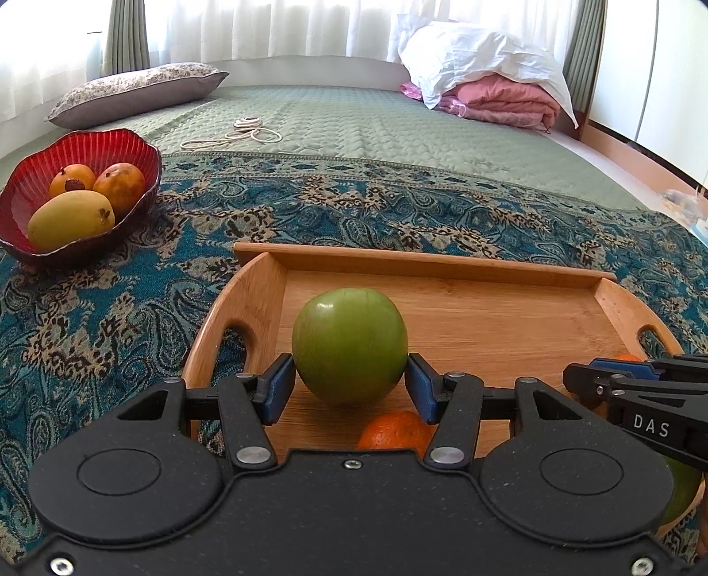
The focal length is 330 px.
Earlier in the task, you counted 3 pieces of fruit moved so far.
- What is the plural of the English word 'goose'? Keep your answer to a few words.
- Geese
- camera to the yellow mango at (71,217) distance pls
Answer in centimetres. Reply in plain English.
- Roughly 21.9 centimeters from the viewpoint.
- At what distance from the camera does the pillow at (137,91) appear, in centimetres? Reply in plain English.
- I'd estimate 79.5 centimeters.
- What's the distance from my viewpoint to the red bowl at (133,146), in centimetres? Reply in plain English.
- Maybe 32.2 centimeters.
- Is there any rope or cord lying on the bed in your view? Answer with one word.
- Yes
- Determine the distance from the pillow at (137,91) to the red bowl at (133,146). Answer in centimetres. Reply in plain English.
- roughly 79.3 centimeters
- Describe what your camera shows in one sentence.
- A black gripper holds a round green fruit over a wooden tray on a patterned cloth, with a red bowl of fruit to the left and a bed behind.
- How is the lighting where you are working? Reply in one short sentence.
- The scene is bright, with daylight coming through the curtains.
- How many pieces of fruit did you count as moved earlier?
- 3 pieces of fruit
